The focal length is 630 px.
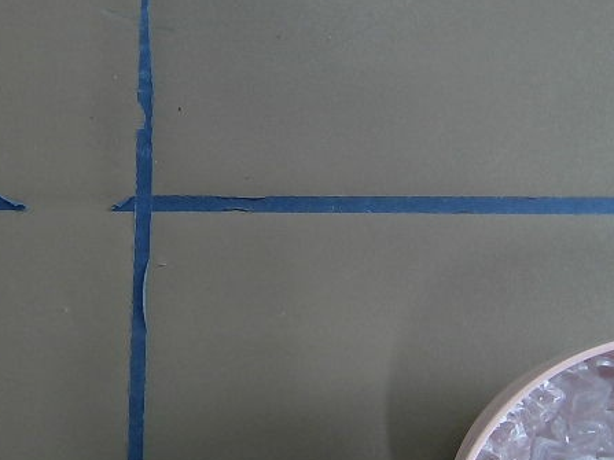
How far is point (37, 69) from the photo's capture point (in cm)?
38.7

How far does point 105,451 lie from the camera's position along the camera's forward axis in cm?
37.3

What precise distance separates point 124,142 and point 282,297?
13.5 cm

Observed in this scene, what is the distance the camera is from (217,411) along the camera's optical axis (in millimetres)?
374

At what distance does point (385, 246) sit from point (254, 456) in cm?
14.7

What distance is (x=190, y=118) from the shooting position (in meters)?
0.39

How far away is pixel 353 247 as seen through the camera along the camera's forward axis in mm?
379

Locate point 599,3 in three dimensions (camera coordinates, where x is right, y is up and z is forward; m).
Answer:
(0.171, 0.133, 0.387)

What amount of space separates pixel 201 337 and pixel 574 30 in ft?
0.94

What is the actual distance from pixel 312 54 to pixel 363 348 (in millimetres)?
178

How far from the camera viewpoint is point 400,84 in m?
0.39

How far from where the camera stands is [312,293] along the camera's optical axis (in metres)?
0.38

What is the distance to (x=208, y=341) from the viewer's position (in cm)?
37.7

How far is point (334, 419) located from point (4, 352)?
20.5cm

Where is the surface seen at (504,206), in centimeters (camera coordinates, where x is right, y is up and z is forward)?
(11.5, 1.4, 38.0)

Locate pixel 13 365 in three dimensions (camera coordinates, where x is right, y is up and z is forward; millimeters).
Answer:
(-180, -83, 376)

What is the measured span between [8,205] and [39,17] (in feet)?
0.39

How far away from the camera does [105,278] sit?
0.38m
